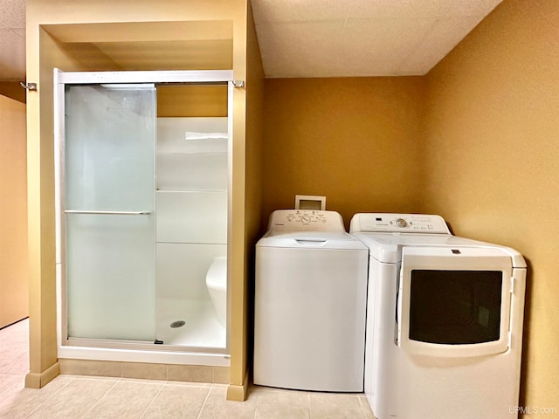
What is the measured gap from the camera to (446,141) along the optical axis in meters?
1.81

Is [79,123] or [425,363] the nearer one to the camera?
[425,363]

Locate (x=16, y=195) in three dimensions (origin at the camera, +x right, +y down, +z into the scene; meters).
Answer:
(-2.21, -0.12, 2.13)

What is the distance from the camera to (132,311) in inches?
63.1

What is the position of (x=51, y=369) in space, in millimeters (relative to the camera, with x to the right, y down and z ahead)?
(-1324, 929, 1473)

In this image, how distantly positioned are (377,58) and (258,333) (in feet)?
6.77

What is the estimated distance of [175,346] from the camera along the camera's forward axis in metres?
1.49

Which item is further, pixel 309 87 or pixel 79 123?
pixel 309 87

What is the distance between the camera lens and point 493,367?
119cm

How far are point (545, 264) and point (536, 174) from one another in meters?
0.40

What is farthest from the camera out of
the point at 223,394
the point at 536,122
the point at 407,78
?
the point at 407,78

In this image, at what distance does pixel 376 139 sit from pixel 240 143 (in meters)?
1.36

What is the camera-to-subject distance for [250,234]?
1.54 metres

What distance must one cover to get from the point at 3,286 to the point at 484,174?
3566 millimetres

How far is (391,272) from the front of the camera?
1.19 metres

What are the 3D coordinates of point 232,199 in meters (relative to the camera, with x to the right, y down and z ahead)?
(-0.25, -0.05, 1.35)

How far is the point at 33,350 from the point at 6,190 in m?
1.43

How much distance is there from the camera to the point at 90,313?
1590 millimetres

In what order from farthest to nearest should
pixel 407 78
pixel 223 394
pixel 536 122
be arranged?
pixel 407 78 > pixel 223 394 > pixel 536 122

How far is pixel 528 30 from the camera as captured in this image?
118cm

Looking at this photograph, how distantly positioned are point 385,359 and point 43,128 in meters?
2.18

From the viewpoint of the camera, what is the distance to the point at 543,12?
1111 mm

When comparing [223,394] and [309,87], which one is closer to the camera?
[223,394]
